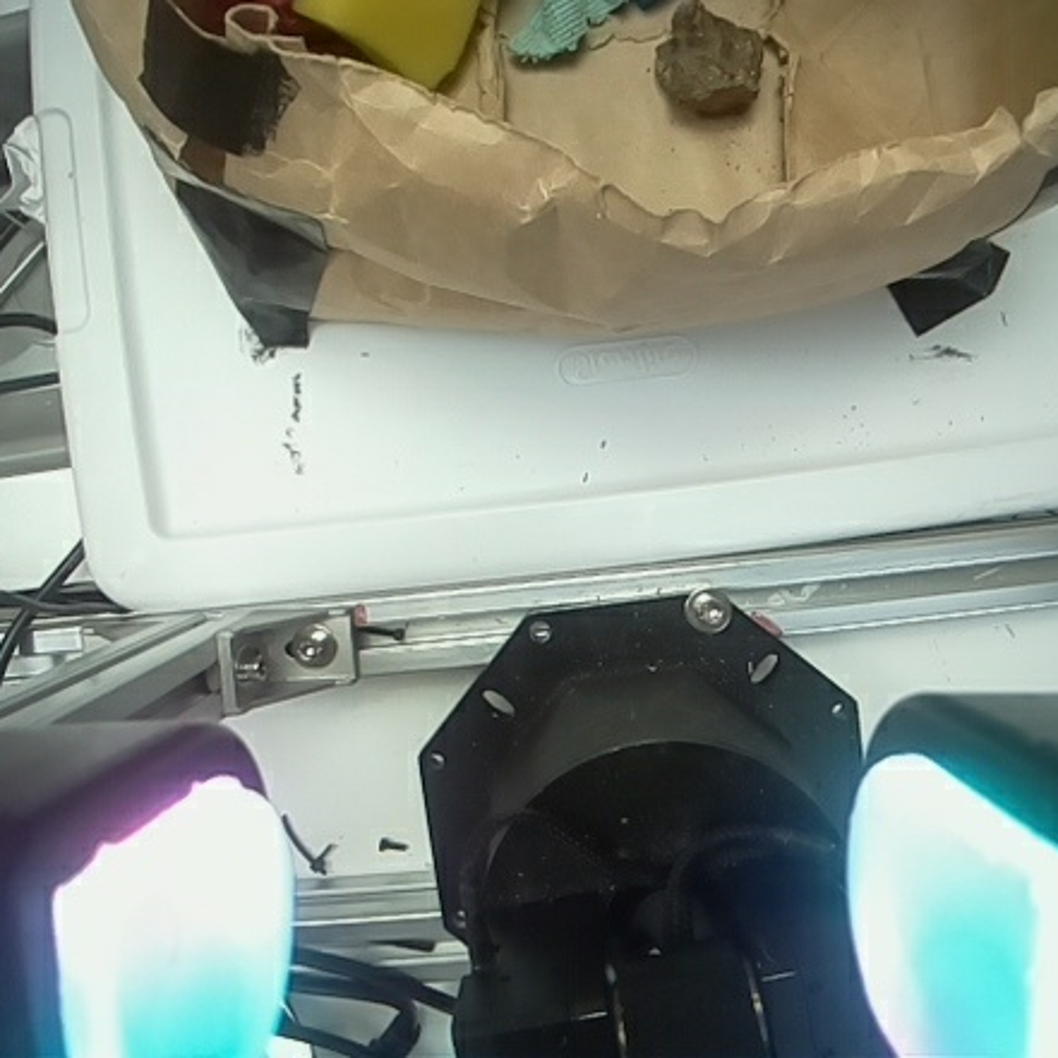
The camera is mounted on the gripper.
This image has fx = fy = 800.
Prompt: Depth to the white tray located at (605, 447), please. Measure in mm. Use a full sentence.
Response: The distance between the lens and the white tray located at (605, 447) is 289 mm.

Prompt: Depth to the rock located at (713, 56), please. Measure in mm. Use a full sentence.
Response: The distance between the lens and the rock located at (713, 56) is 261 mm.

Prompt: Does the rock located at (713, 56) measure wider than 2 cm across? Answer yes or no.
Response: yes

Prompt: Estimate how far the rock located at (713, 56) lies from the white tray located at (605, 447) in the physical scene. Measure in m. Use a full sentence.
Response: The segment joining the white tray located at (605, 447) and the rock located at (713, 56) has a length of 0.138 m.

